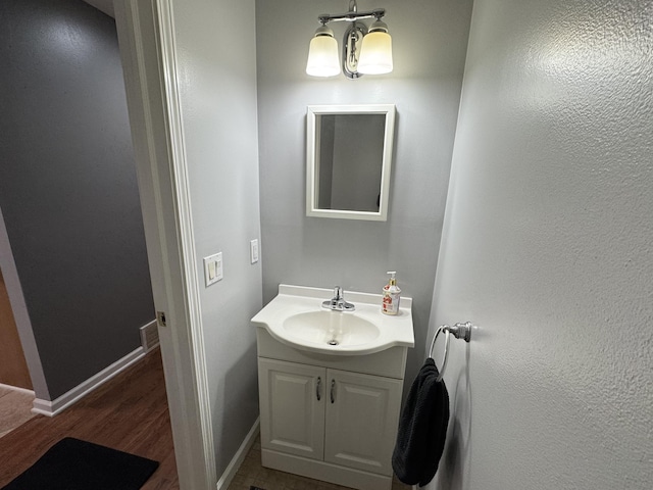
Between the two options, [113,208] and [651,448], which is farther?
[113,208]

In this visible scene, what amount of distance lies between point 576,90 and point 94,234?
2.44m

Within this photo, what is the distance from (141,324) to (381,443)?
2.06 m

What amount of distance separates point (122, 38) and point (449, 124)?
1.27m

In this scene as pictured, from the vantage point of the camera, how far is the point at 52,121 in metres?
1.67

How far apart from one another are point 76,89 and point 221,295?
1.64m

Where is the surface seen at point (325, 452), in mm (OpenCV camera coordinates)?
(-3, 1018, 1435)

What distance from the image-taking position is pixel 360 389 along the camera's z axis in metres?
1.31

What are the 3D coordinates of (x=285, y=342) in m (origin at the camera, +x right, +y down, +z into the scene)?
(-0.17, 0.41, 1.24)

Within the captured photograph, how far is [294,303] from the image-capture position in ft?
5.23

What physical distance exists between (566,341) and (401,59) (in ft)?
4.46

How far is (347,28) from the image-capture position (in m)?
1.33

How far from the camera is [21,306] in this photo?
64.1 inches

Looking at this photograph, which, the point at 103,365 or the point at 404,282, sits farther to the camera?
the point at 103,365

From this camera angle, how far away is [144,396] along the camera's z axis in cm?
199

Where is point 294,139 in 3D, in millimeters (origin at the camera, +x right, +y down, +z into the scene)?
(-164, -539, 1494)

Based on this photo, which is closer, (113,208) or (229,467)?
(229,467)

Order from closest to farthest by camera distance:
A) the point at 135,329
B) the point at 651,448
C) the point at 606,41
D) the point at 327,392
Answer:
the point at 651,448 → the point at 606,41 → the point at 327,392 → the point at 135,329

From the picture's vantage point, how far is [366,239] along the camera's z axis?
1550 millimetres

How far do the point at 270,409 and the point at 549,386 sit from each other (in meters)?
1.35

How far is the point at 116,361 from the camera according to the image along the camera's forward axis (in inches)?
85.9

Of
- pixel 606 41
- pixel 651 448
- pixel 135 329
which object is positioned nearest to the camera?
pixel 651 448

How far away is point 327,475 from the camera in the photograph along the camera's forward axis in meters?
1.46
